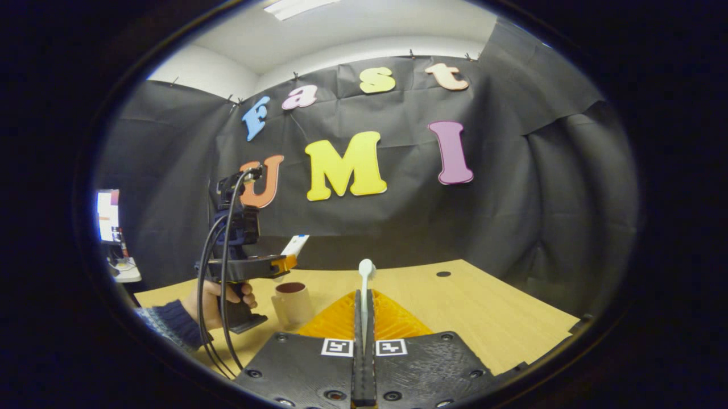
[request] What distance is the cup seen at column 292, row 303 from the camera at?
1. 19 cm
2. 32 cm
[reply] 2. 32 cm
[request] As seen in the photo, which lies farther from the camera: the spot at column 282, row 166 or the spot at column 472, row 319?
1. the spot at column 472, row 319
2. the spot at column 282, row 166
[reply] 2. the spot at column 282, row 166
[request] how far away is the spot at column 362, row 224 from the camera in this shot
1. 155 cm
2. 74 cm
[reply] 2. 74 cm
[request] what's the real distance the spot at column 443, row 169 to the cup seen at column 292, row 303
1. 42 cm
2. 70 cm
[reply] 2. 70 cm
